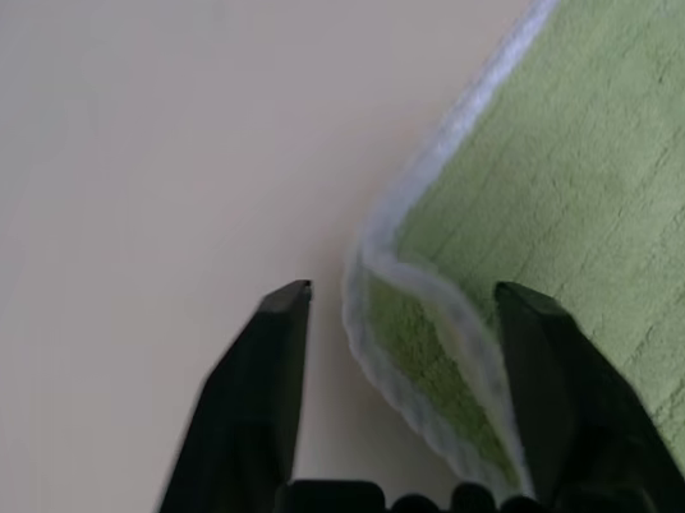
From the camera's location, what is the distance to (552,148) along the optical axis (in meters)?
0.165

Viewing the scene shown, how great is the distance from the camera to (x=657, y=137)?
0.153m

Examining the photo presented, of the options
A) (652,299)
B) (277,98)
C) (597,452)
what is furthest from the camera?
(277,98)

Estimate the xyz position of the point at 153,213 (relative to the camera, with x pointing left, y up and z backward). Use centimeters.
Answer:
(8.1, 1.8, -22.0)

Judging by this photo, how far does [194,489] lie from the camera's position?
6.6cm

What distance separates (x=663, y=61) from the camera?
6.18 inches

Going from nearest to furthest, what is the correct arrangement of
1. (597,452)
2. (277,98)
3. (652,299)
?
(597,452) < (652,299) < (277,98)

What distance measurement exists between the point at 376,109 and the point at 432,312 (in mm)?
80

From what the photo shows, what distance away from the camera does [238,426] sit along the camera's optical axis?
7.5cm

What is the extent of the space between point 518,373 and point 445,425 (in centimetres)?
6.0

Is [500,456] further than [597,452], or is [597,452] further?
[500,456]

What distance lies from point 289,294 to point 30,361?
0.173m

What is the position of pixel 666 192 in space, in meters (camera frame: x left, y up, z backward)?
(-0.099, 0.020, -0.150)

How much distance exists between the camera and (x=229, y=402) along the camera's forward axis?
0.080m

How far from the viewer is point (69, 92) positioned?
0.256 m

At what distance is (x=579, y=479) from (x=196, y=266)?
162 mm

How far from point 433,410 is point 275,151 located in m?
0.115

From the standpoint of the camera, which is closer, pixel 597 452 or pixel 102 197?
pixel 597 452

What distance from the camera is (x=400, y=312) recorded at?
0.563ft

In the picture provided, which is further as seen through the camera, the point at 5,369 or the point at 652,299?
the point at 5,369

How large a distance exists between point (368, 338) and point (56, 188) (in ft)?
0.567

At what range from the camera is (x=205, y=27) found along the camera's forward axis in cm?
23.2

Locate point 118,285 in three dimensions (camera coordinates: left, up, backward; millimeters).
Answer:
(96, -12, -219)
